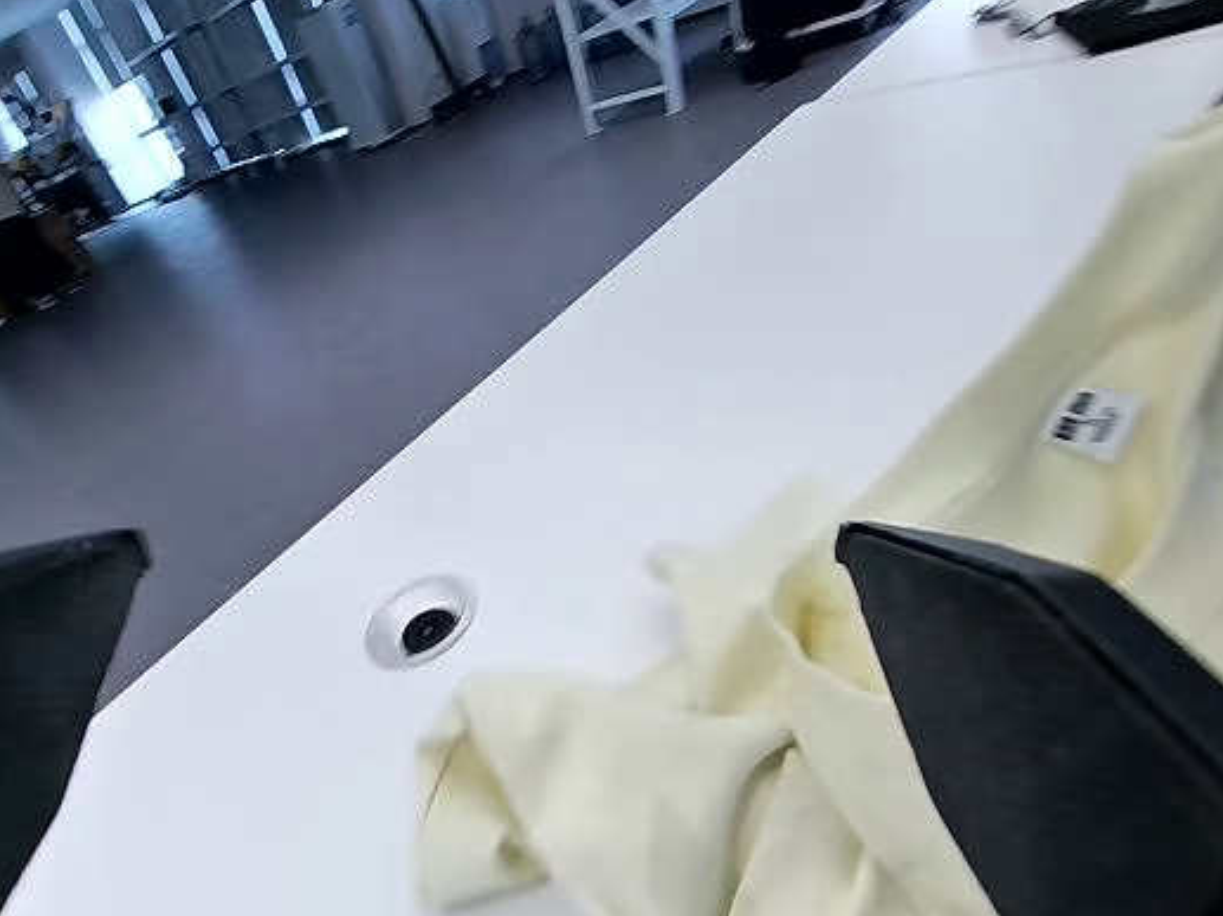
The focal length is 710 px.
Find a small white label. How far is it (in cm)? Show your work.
Pixel: (1091, 424)
Endpoints: (1081, 455), (1102, 390)
Size in the image = sqrt((1102 - 1081)^2 + (455 - 390)^2) = 68 px
True size ≈ 2.4 cm
Depth = focal length * true size / size in the image = 710 * 2.4 / 68 = 25.1 cm
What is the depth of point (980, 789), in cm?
7.2
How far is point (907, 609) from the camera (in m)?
0.084
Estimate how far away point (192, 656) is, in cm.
46.9
